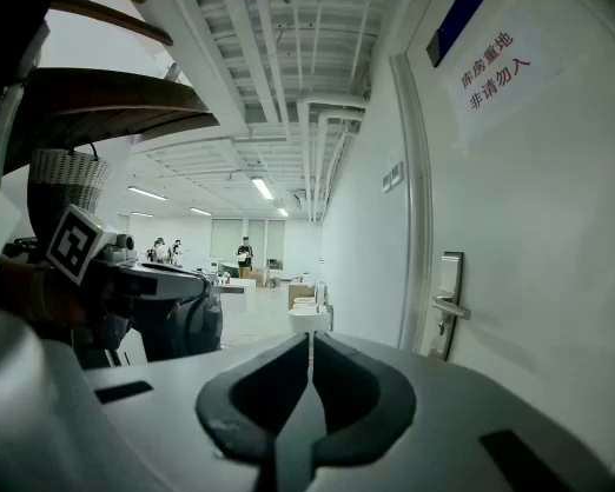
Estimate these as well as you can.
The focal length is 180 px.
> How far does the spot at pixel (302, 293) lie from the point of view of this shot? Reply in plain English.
11.8 ft, roughly.
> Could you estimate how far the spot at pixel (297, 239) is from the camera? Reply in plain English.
Maybe 13.9 ft.
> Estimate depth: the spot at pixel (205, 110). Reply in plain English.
About 4.1 ft.
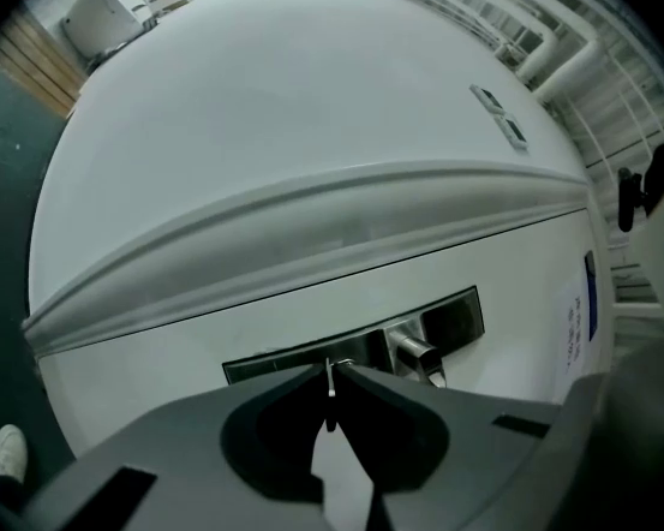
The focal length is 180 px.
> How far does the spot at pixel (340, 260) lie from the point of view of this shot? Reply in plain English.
0.6 ft, roughly.
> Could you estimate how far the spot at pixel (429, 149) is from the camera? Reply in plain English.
Maybe 0.7 ft.
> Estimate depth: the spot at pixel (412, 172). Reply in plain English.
About 0.6 ft.
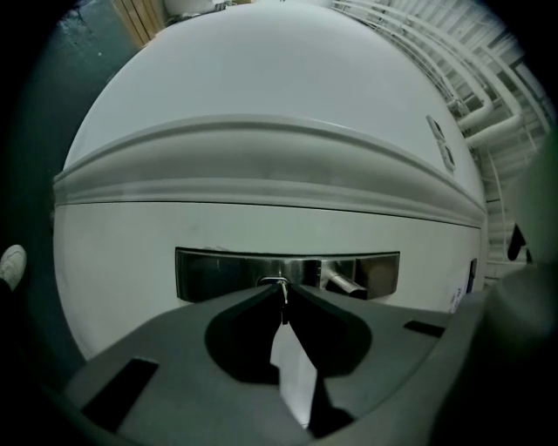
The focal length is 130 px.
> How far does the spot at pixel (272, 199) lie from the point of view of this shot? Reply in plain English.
0.5 ft, roughly.
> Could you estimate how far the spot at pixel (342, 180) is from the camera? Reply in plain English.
Maybe 0.5 ft.
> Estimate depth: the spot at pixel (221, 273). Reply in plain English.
About 0.4 ft.
